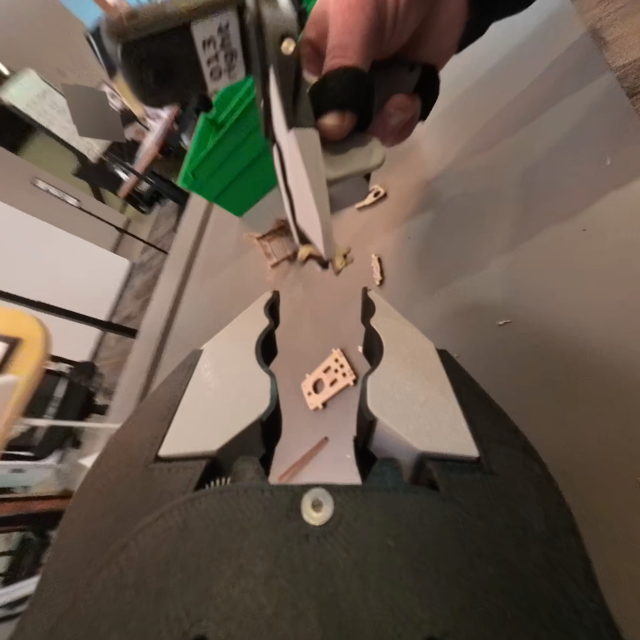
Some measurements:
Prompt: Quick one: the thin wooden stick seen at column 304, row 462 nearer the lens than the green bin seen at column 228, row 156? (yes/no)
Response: yes

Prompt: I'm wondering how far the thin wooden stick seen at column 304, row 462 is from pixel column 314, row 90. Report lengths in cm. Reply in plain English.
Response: The segment joining pixel column 314, row 90 and the thin wooden stick seen at column 304, row 462 has a length of 23.7 cm.

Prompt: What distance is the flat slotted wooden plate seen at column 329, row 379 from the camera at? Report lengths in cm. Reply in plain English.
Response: The flat slotted wooden plate seen at column 329, row 379 has a depth from the camera of 21.6 cm.

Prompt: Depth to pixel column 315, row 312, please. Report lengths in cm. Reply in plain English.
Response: The image puts pixel column 315, row 312 at a depth of 26.2 cm.

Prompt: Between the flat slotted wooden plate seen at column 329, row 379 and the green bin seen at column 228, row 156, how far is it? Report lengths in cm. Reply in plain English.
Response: The actual distance between the green bin seen at column 228, row 156 and the flat slotted wooden plate seen at column 329, row 379 is close to 33.9 cm.

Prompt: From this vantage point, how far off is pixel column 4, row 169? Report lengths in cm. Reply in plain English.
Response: Pixel column 4, row 169 lies at roughly 384.0 cm from the camera.

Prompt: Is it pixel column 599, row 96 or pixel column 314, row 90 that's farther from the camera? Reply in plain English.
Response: Comparing pixel column 314, row 90 and pixel column 599, row 96, the more distant object is pixel column 599, row 96.

